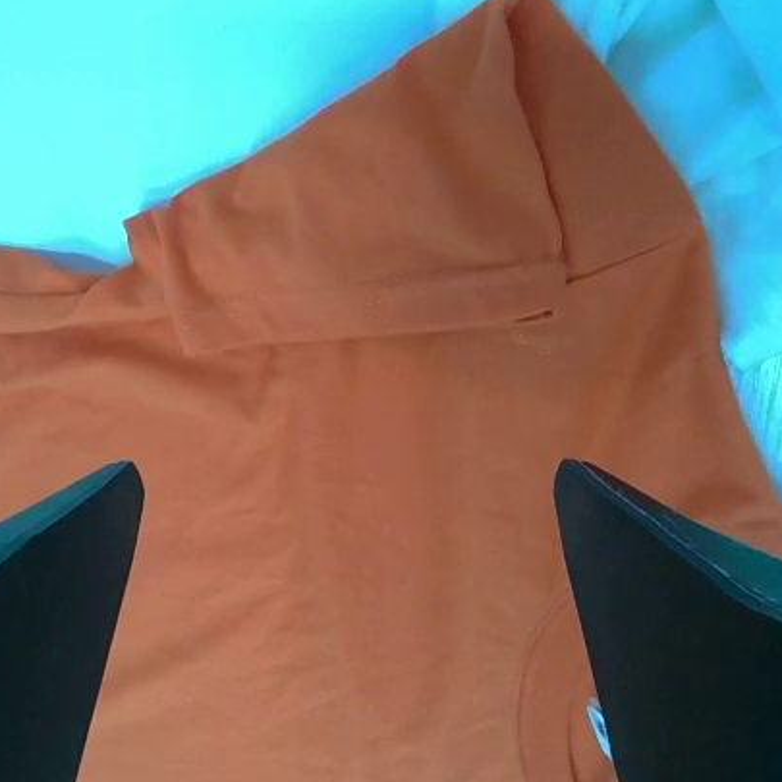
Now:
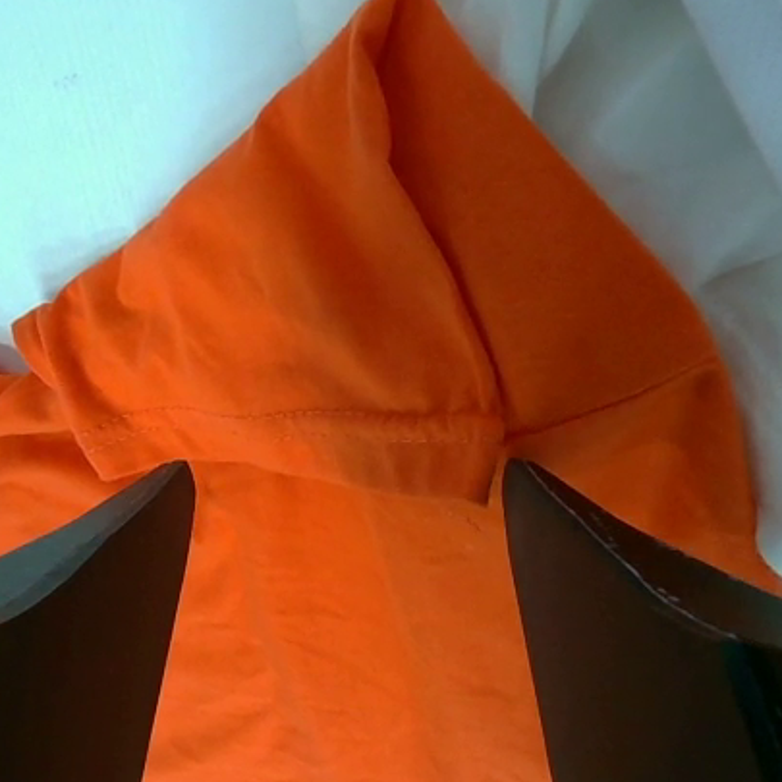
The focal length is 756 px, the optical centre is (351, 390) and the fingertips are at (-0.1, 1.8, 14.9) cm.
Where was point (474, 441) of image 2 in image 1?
[545, 278]
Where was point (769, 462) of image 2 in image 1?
[730, 293]
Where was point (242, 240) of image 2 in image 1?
[370, 148]
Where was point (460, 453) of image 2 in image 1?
[535, 287]
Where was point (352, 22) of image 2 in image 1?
[490, 0]
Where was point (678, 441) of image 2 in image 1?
[673, 282]
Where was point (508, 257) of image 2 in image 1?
[582, 158]
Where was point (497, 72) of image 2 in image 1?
[586, 40]
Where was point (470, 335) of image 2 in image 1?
[550, 209]
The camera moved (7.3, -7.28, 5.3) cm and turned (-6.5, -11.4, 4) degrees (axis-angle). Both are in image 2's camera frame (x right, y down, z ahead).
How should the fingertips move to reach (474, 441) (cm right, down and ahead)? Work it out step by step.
In image 1: (545, 278)
Lens distortion: small
Without the rotation = (545, 278) rotated by (6.5, 11.4, -4) degrees = (711, 156)
Shift in y = 156 − 441 = -285 px
Pixels from centre = 156 − 390 = -234 px
Depth = (focal length × move down − pixels from centre × move ahead) ÷ shift = (756 × (-7.28) − (-234) × 5.3) ÷ (-285) = (-5503.68 − (-1240.2)) ÷ (-285) = -4263.48 ÷ (-285) = 15.0 cm
Right of the camera = (x − centre x) × depth ÷ focal length = (474 − 351) × 15.0 ÷ 756 = 2.4 cm
Down from the camera = (y − centre y) × depth ÷ focal length = (441 − 390) × 15.0 ÷ 756 = 1.0 cm
From the fingertips = (right, down, depth) − fingertips = (2.4, 1.0, 15.0) − (-0.1, 1.8, 14.9) = (2.5, -0.8, 0.1) cm
Between the fingers? maybe
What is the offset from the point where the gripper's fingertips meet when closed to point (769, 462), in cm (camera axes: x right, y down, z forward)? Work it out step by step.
In image 1: (730, 293)
Lens distortion: small
Without the rotation = (730, 293) rotated by (6.5, 11.4, -4) degrees = (943, 148)
Shift in y = 148 − 462 = -314 px
Pixels from centre = 148 − 390 = -242 px
Depth = (focal length × move down − pixels from centre × move ahead) ÷ shift = (756 × (-7.28) − (-242) × 5.3) ÷ (-314) = (-5503.68 − (-1282.6)) ÷ (-314) = -4221.08 ÷ (-314) = 13.4 cm
Right of the camera = (x − centre x) × depth ÷ focal length = (769 − 351) × 13.4 ÷ 756 = 7.4 cm
Down from the camera = (y − centre y) × depth ÷ focal length = (462 − 390) × 13.4 ÷ 756 = 1.3 cm
From the fingertips = (right, down, depth) − fingertips = (7.4, 1.3, 13.4) − (-0.1, 1.8, 14.9) = (7.5, -0.5, -1.5) cm
Between the fingers? no
